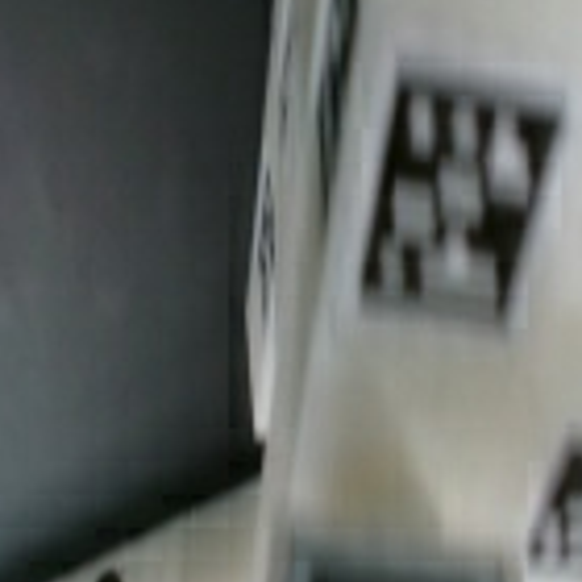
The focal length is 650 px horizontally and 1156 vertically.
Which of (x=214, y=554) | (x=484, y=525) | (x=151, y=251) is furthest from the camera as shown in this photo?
(x=214, y=554)

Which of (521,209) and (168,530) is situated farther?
(168,530)

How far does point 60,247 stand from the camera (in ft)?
0.688

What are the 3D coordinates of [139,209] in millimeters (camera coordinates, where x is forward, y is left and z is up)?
(205, 45, 14)

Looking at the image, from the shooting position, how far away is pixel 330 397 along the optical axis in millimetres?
88

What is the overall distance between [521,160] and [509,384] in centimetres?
2.2

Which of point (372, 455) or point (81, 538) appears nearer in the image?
point (372, 455)

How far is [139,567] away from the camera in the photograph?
0.864 ft

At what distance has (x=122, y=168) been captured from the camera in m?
0.198

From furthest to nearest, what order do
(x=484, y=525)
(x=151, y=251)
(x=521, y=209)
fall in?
1. (x=151, y=251)
2. (x=484, y=525)
3. (x=521, y=209)

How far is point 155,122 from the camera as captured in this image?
192mm

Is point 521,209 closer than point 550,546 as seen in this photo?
Yes

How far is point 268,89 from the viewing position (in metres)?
0.182

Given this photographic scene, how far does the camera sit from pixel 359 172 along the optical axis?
0.241 feet

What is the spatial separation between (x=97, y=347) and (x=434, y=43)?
0.179m

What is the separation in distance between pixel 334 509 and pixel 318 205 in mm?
26

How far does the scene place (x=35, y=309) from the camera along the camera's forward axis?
8.64 inches

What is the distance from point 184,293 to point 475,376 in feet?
0.471

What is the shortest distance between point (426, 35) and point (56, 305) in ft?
0.580

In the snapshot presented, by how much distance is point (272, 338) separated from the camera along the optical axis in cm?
18.1

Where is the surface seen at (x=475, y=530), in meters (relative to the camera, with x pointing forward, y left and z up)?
(0.100, -0.029, -0.021)

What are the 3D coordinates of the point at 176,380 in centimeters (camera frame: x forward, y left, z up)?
(23.4, 3.9, -1.7)
